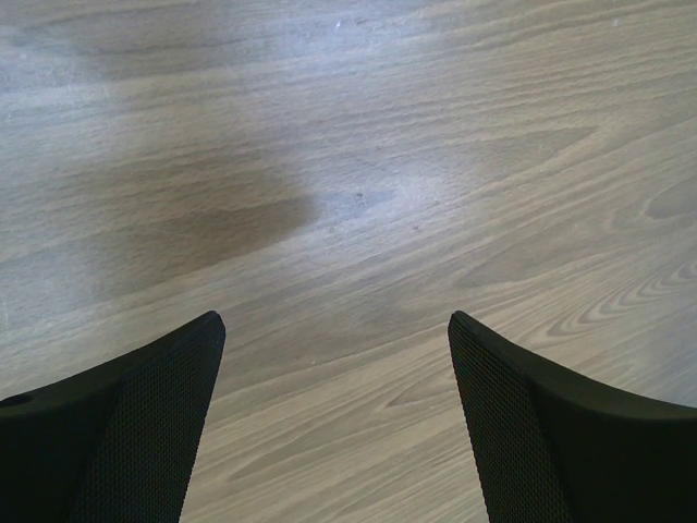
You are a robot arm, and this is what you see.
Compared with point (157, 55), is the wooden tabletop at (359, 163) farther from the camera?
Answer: yes
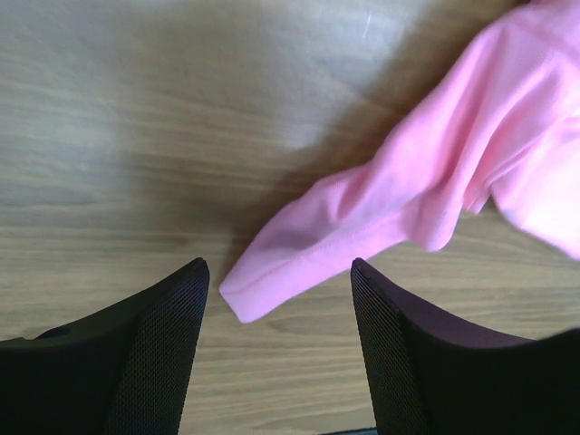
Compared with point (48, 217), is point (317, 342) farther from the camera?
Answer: yes
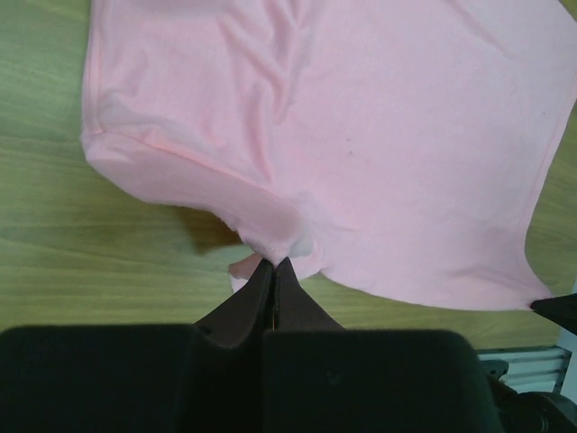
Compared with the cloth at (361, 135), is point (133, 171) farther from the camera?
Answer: no
